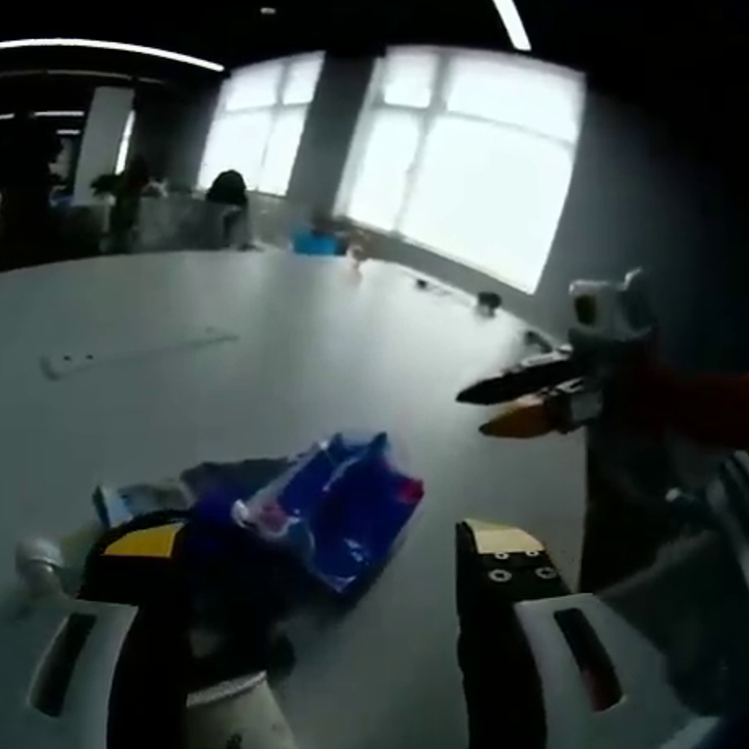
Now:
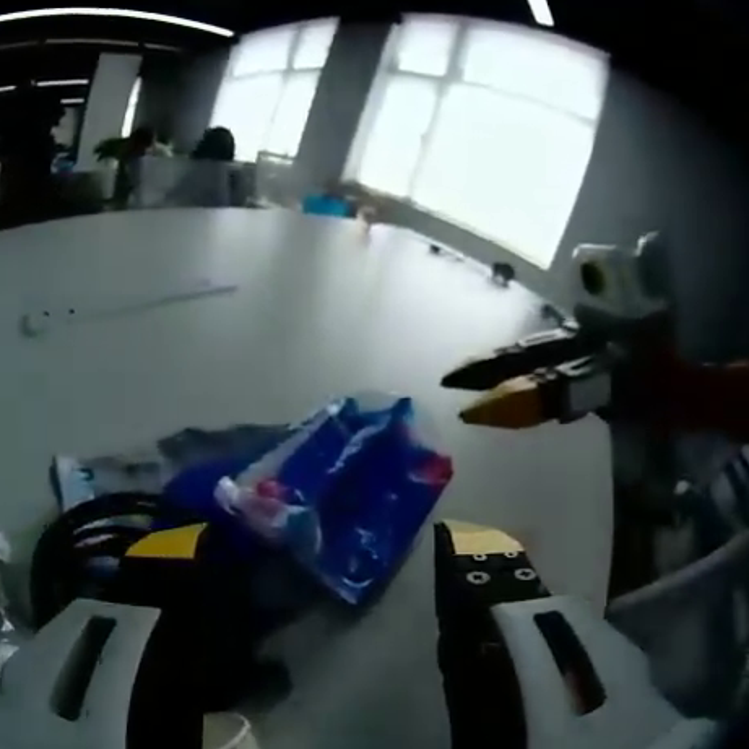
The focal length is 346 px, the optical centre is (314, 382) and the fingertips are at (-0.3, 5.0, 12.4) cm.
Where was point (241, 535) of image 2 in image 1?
[252, 543]
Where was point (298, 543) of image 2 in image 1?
[297, 549]
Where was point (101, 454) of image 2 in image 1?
[135, 483]
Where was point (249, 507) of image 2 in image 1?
[258, 522]
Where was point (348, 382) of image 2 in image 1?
[341, 417]
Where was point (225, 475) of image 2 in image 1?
[238, 498]
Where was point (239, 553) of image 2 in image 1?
[252, 556]
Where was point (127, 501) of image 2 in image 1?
[156, 519]
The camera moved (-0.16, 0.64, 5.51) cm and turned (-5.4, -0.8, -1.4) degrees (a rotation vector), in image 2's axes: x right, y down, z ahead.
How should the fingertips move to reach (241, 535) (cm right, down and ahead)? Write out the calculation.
Match in image 1: (252, 543)
Lens distortion: too large to triangulate
Estimated depth ≈ 17.5 cm
Right of the camera ≈ -4.1 cm
Down from the camera ≈ 8.5 cm
Offset = (right, down, depth) - fingertips = (-4.1, 8.5, 17.5) - (-0.3, 5.0, 12.4) = (-3.8, 3.5, 5.1) cm
Would closing now pinch that exact spot? no
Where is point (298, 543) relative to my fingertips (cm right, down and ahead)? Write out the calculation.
Match in image 1: (297, 549)
Lens distortion: too large to triangulate
Estimated depth ≈ 15.3 cm
Right of the camera ≈ -0.8 cm
Down from the camera ≈ 7.7 cm
Offset = (right, down, depth) - fingertips = (-0.8, 7.7, 15.3) - (-0.3, 5.0, 12.4) = (-0.5, 2.7, 2.9) cm
Would closing now pinch that exact spot? no
